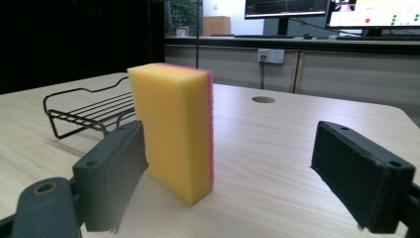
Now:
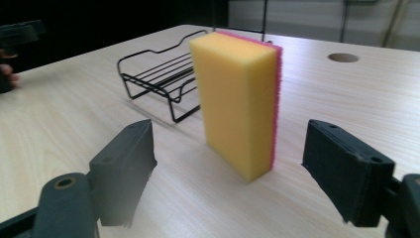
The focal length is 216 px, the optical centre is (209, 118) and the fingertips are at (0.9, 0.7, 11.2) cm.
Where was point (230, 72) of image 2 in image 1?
[168, 91]
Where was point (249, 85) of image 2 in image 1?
[185, 101]
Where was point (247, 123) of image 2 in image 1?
[185, 139]
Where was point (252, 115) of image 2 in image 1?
[189, 130]
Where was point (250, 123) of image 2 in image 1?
[188, 138]
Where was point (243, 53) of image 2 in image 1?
[178, 74]
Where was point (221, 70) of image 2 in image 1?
[159, 91]
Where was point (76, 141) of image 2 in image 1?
out of view
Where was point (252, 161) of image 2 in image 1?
[192, 180]
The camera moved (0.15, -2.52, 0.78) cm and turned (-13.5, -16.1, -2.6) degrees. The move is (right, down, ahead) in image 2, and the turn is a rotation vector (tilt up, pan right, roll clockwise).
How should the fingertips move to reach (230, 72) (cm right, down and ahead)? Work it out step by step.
Same point in image 1: (168, 91)
Lens distortion: small
With the camera's turn undone = (168, 91) rotated by (13.5, 16.1, 2.6) degrees = (231, 37)
Shift in y = 37 − 72 = -35 px
Pixels from centre = 37 − 118 = -81 px
Depth = (focal length × move down − pixels from centre × move ahead) ÷ shift = (216 × (-2.52) − (-81) × 0.78) ÷ (-35) = (-544.32 − (-63.18)) ÷ (-35) = -481.14 ÷ (-35) = 13.7 cm
Right of the camera = (x − centre x) × depth ÷ focal length = (230 − 209) × 13.7 ÷ 216 = 1.3 cm
Down from the camera = (y − centre y) × depth ÷ focal length = (72 − 118) × 13.7 ÷ 216 = -2.9 cm
Offset = (right, down, depth) − fingertips = (1.3, -2.9, 13.7) − (0.9, 0.7, 11.2) = (0.4, -3.6, 2.5) cm
Would closing now pinch that exact spot? no
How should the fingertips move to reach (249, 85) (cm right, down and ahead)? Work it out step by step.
Same point in image 1: (185, 101)
Lens distortion: small
With the camera's turn undone = (185, 101) rotated by (13.5, 16.1, 2.6) degrees = (249, 47)
Shift in y = 47 − 85 = -38 px
Pixels from centre = 47 − 118 = -71 px
Depth = (focal length × move down − pixels from centre × move ahead) ÷ shift = (216 × (-2.52) − (-71) × 0.78) ÷ (-38) = (-544.32 − (-55.38)) ÷ (-38) = -488.94 ÷ (-38) = 12.9 cm
Right of the camera = (x − centre x) × depth ÷ focal length = (249 − 209) × 12.9 ÷ 216 = 2.4 cm
Down from the camera = (y − centre y) × depth ÷ focal length = (85 − 118) × 12.9 ÷ 216 = -2.0 cm
Offset = (right, down, depth) − fingertips = (2.4, -2.0, 12.9) − (0.9, 0.7, 11.2) = (1.5, -2.7, 1.7) cm
Would closing now pinch that exact spot? no
